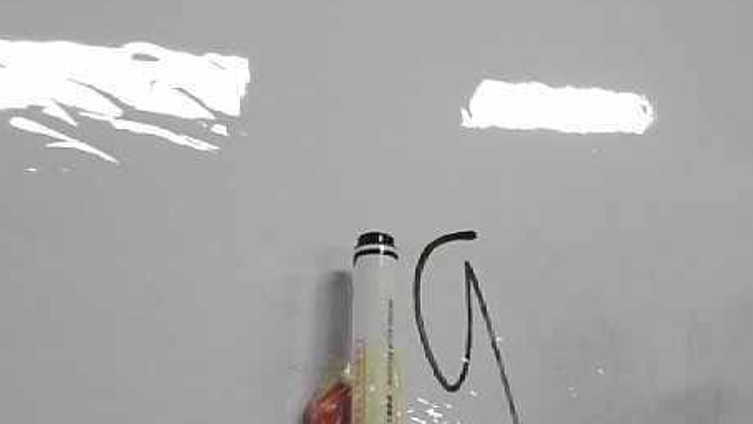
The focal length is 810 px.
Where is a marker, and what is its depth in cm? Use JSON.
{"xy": [374, 368], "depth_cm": 26.8}
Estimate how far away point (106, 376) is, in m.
0.236
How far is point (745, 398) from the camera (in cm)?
45.5
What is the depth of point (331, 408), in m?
0.269
